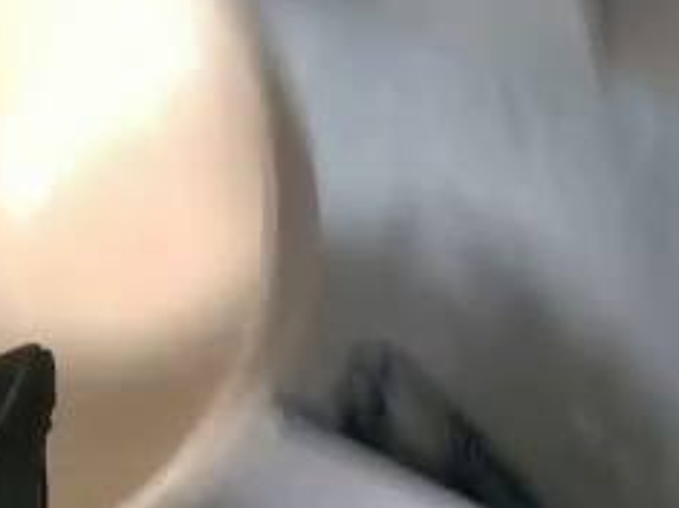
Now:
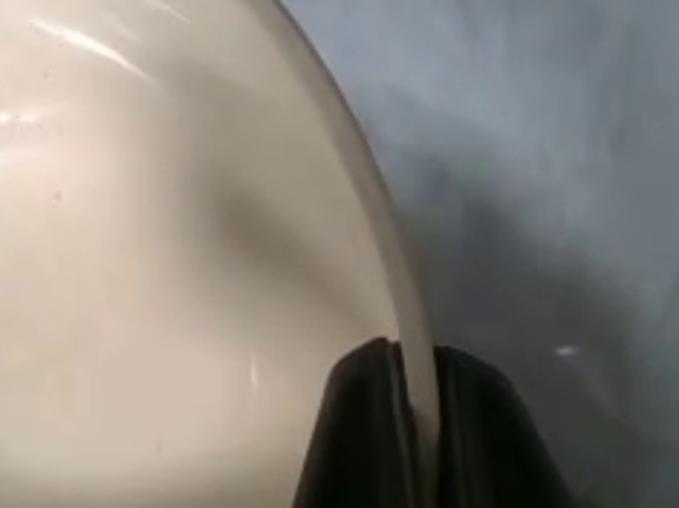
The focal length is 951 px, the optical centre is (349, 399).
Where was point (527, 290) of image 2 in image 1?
[564, 373]
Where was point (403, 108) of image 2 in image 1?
[454, 206]
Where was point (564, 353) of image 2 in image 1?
[593, 434]
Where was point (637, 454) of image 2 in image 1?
out of view
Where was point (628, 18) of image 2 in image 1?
[660, 132]
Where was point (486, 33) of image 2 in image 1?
[532, 142]
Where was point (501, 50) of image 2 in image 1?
[544, 157]
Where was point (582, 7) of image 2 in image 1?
[618, 121]
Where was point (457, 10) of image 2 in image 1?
[506, 121]
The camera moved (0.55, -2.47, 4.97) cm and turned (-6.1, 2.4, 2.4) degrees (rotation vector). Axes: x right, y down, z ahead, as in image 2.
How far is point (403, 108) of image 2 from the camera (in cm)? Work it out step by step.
Match in image 1: (454, 206)
Lens distortion: small
With the camera's turn undone = (454, 206) rotated by (6.1, -2.4, -2.4) degrees = (406, 95)
Disparity in y = 95 - 108 = -13 px
Pixels from centre = 95 - 399 = -304 px
Depth = (focal length · move down - pixels from centre · move ahead) / disparity = (951 · (-2.47) - (-304) · 4.97) / (-13) = (-2348.97 - (-1510.88)) / (-13) = -838.09 / (-13) = 64.5 cm
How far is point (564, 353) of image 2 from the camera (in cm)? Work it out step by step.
Match in image 1: (593, 434)
Lens distortion: small
With the camera's turn undone = (593, 434) rotated by (6.1, -2.4, -2.4) degrees = (551, 323)
Disparity in y = 323 - 353 = -30 px
Pixels from centre = 323 - 399 = -76 px
Depth = (focal length · move down - pixels from centre · move ahead) / disparity = (951 · (-2.47) - (-76) · 4.97) / (-30) = (-2348.97 - (-377.72)) / (-30) = -1971.25 / (-30) = 65.7 cm
